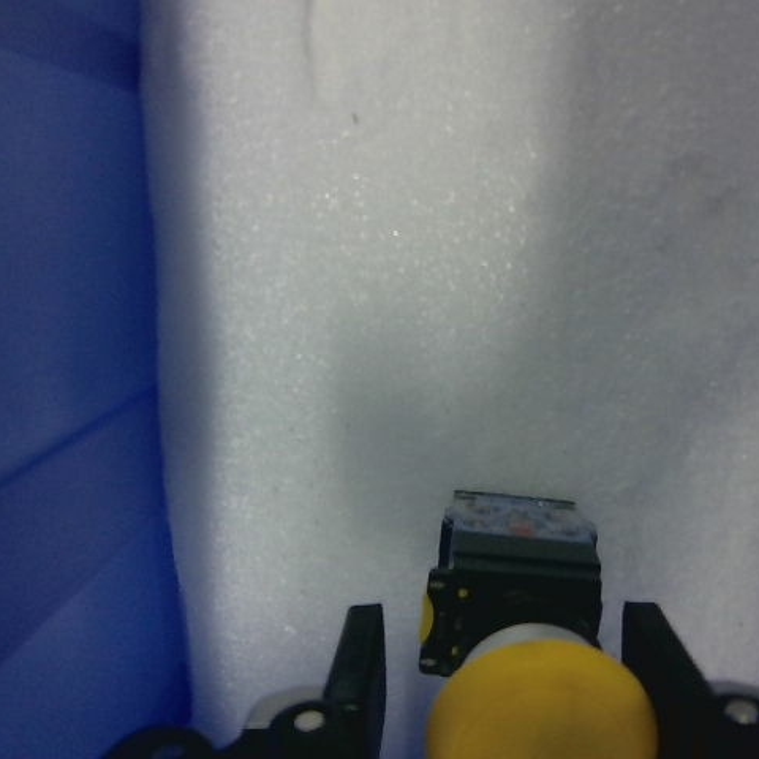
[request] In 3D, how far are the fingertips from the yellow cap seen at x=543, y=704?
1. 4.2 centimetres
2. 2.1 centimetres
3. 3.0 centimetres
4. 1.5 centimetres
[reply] 1
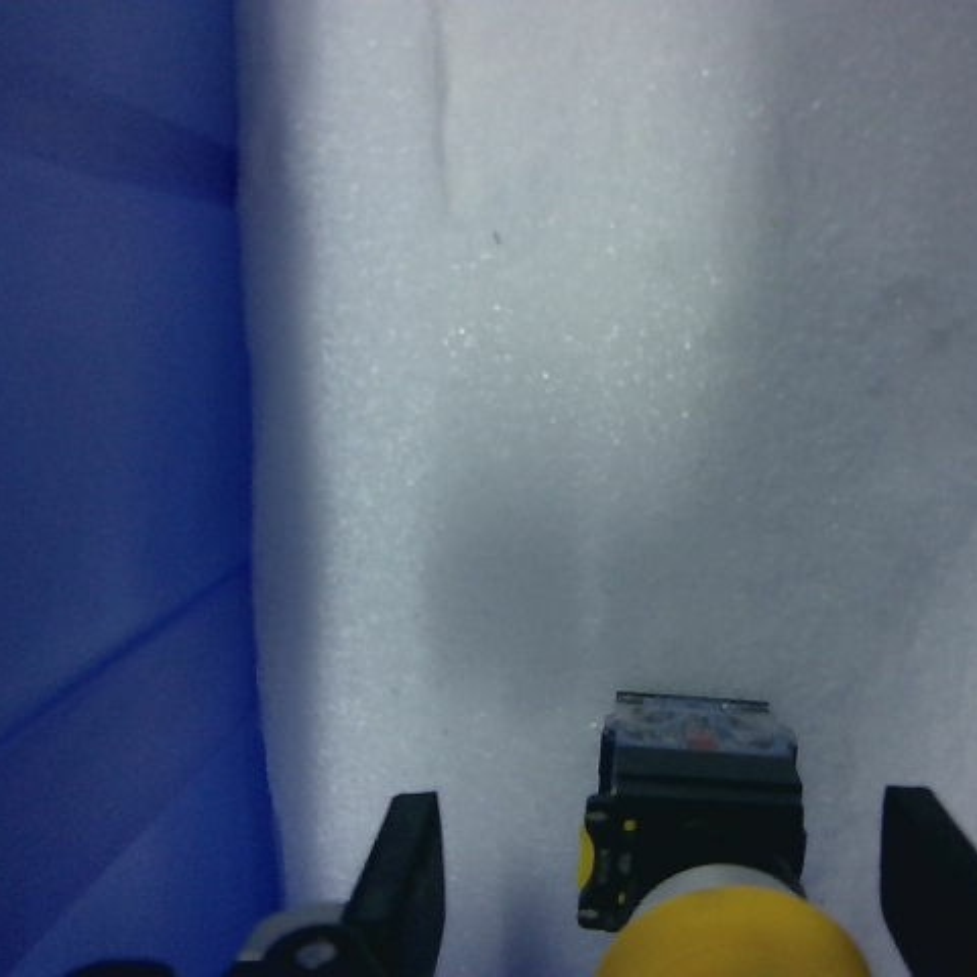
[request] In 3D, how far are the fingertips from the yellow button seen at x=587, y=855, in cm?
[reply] 1.3 centimetres
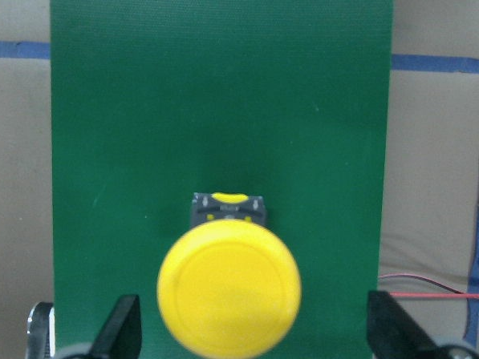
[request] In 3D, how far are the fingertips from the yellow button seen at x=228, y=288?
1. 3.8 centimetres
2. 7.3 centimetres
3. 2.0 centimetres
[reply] 1
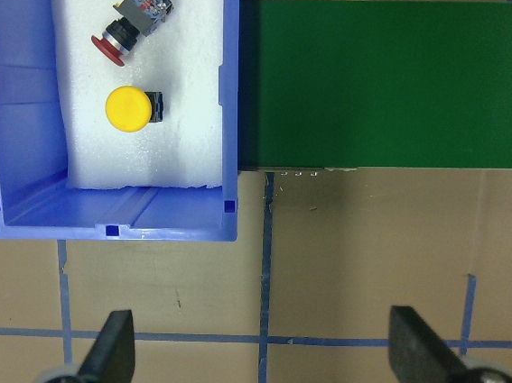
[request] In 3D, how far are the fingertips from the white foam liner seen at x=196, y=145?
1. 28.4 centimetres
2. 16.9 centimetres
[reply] 1
